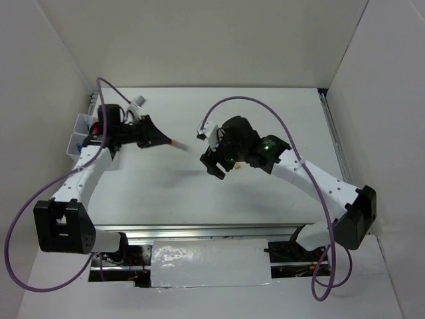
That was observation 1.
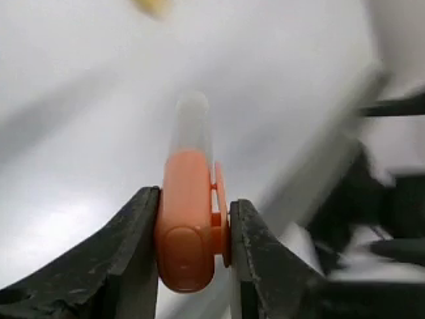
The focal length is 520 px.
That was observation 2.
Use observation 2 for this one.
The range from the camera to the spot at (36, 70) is 35.0 centimetres.
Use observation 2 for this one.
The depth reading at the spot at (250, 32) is 52.8 centimetres.
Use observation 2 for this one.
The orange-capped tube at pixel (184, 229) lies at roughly 12.5 centimetres from the camera.
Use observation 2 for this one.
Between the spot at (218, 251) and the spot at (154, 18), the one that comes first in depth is the spot at (218, 251).
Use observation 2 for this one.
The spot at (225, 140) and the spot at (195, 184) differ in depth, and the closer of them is the spot at (195, 184).
